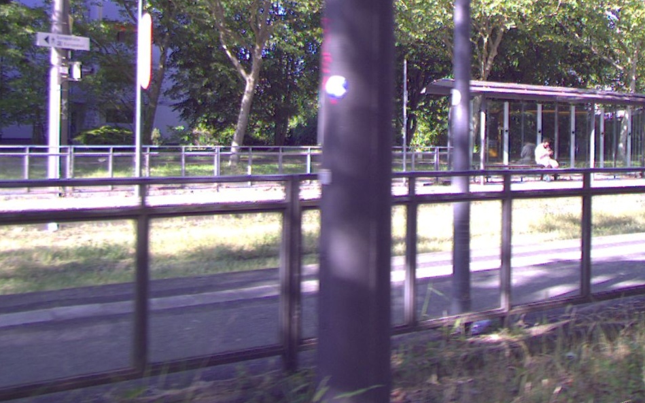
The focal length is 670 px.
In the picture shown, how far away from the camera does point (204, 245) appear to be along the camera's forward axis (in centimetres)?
855

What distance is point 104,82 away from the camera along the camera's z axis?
1601 inches

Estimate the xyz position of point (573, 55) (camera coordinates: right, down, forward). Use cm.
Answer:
(2017, -1119, 5129)

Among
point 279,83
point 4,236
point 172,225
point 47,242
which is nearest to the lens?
point 47,242

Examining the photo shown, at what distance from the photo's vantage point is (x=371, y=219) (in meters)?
2.72

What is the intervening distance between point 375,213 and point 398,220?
0.88 metres

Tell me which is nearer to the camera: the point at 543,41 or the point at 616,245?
the point at 616,245

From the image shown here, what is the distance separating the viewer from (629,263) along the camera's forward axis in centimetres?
595

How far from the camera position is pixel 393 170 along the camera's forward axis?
3.50 m

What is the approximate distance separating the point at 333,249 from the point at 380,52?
588 centimetres

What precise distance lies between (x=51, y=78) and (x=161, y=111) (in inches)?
747

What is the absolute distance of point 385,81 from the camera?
8.95ft

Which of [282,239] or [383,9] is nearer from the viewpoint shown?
[383,9]

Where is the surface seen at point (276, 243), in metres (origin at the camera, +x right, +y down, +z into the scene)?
(-0.56, 0.51, 8.72)

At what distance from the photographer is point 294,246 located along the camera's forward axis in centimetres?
878

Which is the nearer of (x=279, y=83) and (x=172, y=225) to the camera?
(x=172, y=225)

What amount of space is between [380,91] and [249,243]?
6129 mm

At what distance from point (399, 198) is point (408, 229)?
0.18 m

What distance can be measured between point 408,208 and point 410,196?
0.21 feet

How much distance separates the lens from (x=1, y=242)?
29.4 feet

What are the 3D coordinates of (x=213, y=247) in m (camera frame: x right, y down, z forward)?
(-1.32, 0.53, 8.49)

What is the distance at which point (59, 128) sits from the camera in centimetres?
4944

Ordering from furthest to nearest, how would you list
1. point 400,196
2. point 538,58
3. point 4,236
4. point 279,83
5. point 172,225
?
point 538,58 → point 279,83 → point 172,225 → point 4,236 → point 400,196
